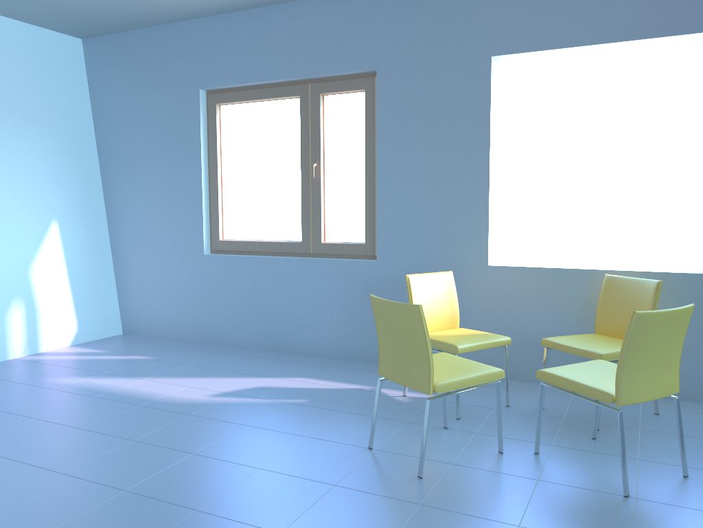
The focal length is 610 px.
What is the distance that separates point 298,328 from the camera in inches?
175

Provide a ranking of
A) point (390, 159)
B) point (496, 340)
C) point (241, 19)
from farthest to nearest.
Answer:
point (241, 19) > point (390, 159) > point (496, 340)

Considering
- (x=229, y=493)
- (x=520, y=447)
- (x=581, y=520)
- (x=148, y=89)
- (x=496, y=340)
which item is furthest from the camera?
(x=148, y=89)

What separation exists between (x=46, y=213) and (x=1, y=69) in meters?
1.08

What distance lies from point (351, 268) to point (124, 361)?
5.69 ft

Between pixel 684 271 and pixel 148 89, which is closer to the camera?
pixel 684 271

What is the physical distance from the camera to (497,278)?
12.4ft

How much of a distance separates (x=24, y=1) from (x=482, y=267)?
11.8 ft

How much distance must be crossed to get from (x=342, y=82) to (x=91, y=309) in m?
2.74

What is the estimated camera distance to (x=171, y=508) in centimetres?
220

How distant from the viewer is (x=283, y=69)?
4.31 metres

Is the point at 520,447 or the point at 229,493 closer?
the point at 229,493

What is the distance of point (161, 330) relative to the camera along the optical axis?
5.04 metres

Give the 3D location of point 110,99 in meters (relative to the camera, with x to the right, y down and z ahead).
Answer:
(-2.00, -1.37, 5.06)

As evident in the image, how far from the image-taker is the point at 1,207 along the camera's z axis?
437 centimetres

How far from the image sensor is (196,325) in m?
4.87

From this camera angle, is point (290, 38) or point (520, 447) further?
point (290, 38)

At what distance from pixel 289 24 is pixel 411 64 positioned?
98 centimetres

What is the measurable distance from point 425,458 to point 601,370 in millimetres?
842

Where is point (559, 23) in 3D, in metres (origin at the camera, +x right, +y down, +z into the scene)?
(1.19, -1.38, 3.49)

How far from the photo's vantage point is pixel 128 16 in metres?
4.54

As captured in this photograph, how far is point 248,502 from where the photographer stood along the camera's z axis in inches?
88.2

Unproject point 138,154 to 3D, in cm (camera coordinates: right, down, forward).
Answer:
(-174, -90, 498)
